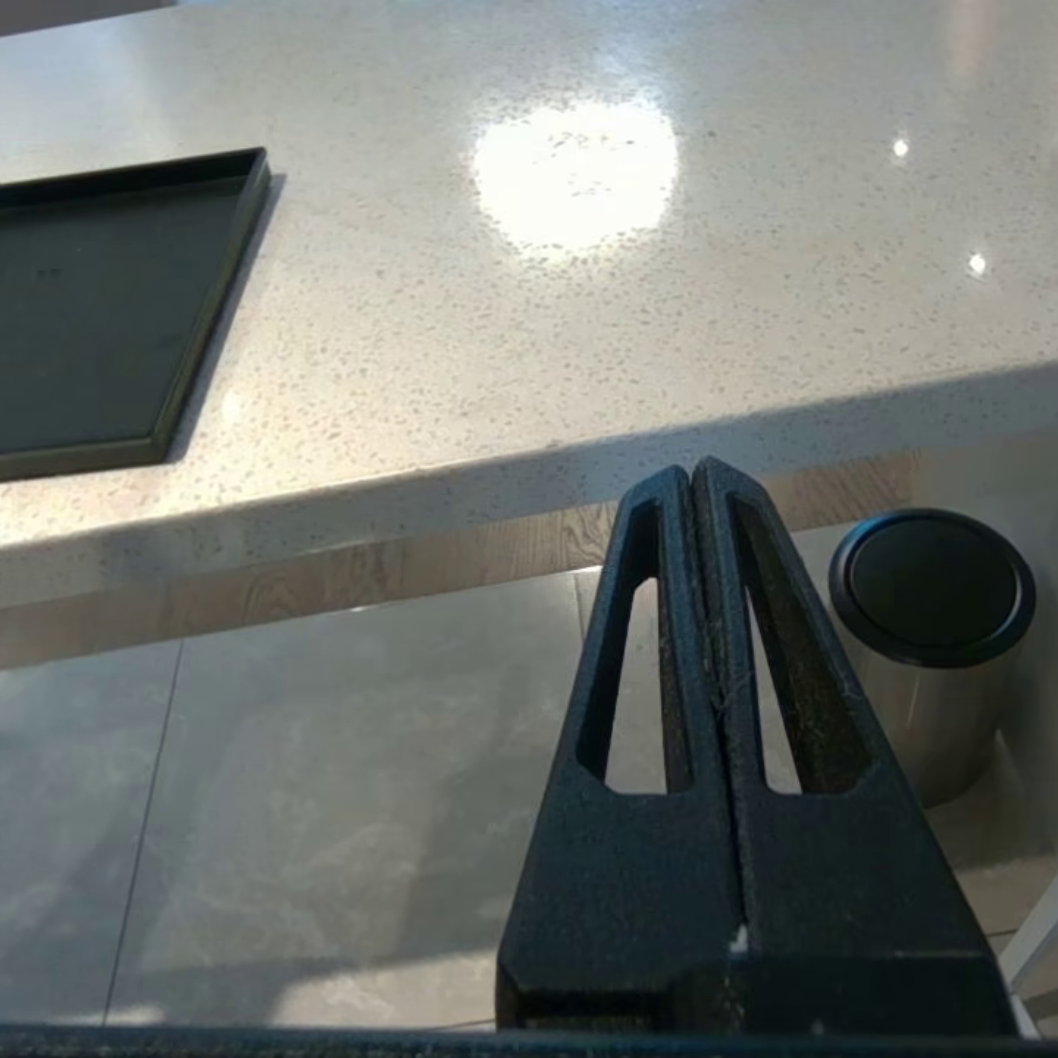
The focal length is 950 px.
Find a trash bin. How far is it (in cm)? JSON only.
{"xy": [929, 578], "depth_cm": 96.5}
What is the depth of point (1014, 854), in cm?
107.1
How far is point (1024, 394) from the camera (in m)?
0.399
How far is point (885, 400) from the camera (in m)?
0.391
